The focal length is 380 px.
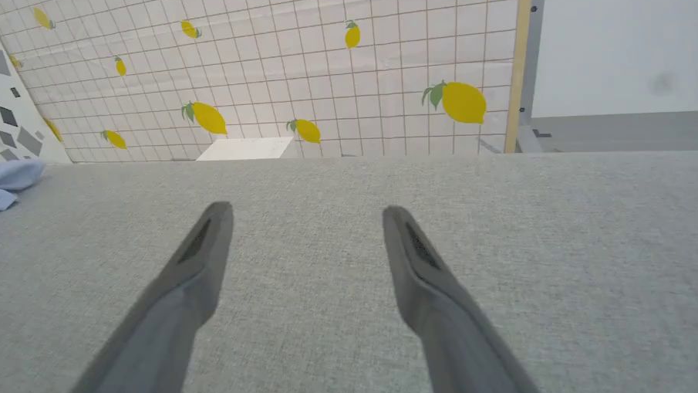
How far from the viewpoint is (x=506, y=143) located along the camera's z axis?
0.795 metres

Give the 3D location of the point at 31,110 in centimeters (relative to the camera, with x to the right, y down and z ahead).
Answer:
(-95.7, -26.0, 99.2)

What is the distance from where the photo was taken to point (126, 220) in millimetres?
277

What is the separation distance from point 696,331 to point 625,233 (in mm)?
62

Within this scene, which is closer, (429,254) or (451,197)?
(429,254)

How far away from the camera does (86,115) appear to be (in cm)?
97.1

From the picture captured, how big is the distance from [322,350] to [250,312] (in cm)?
4.4

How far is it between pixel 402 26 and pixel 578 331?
0.645 metres

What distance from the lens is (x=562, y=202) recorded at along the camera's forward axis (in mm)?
250

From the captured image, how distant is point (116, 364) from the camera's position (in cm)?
5.7

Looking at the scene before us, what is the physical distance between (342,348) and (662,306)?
14.0cm

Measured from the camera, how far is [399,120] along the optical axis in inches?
32.12

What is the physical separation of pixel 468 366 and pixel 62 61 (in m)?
1.189

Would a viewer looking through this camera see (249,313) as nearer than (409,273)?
No

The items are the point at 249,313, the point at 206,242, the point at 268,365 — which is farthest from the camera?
the point at 249,313

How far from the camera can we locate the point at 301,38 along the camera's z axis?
74.5 centimetres

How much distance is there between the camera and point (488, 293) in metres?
0.193

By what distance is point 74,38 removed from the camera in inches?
32.76

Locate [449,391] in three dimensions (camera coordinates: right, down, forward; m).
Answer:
(0.017, 0.035, 0.072)

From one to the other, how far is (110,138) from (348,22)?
2.514 ft

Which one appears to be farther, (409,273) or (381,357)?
(381,357)

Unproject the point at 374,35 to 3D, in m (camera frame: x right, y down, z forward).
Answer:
(0.048, -0.306, 0.720)

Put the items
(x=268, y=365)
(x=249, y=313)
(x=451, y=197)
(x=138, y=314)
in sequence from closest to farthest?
(x=138, y=314) → (x=268, y=365) → (x=249, y=313) → (x=451, y=197)
